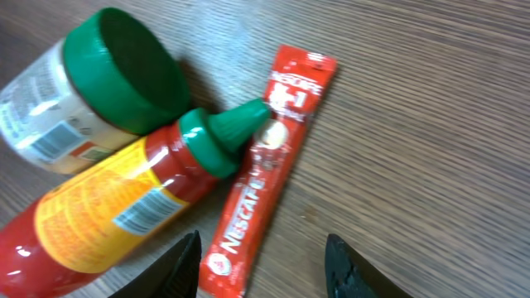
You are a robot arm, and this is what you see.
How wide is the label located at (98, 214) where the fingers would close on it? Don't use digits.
seventy millimetres
